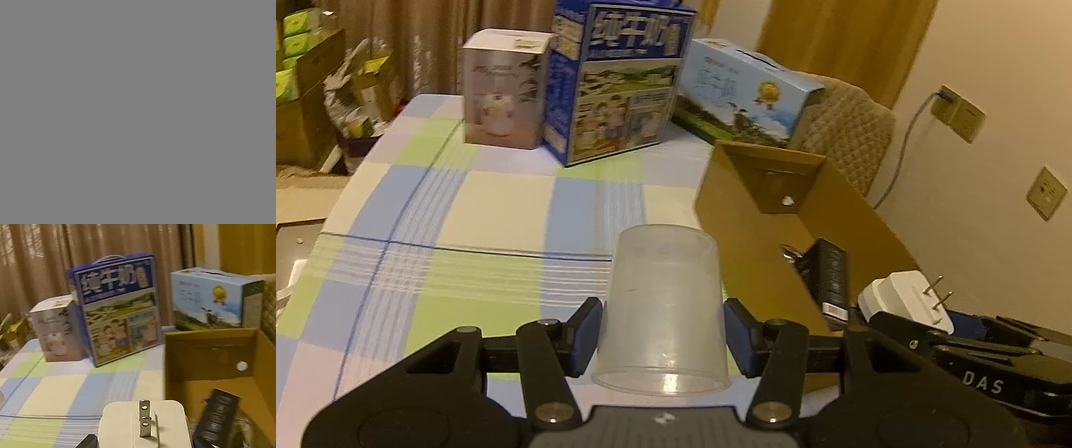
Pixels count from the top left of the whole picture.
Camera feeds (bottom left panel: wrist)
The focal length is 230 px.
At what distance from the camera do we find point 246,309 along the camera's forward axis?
58.6cm

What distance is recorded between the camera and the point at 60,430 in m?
0.459

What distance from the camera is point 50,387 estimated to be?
24.16 inches

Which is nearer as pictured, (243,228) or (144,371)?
(144,371)

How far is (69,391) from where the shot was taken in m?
0.586

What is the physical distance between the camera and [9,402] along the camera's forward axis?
57.1 cm

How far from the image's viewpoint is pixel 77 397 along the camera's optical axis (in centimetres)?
55.9

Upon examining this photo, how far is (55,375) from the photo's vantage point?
2.181ft

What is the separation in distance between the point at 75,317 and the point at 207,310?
383 millimetres

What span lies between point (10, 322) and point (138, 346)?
1.037 metres

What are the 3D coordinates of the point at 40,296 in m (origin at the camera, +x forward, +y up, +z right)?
(1.788, 0.342, -0.778)

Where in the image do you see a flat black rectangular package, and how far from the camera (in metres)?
(219,414), 0.285 metres

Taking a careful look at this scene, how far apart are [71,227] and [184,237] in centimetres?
75.9

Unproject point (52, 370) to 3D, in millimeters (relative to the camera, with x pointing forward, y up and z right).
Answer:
(698, -98, -266)

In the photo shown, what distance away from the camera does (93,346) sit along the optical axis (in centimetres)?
64.6

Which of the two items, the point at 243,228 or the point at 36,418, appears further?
the point at 243,228

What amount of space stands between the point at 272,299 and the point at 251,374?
1.149 feet

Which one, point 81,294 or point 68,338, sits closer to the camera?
point 81,294
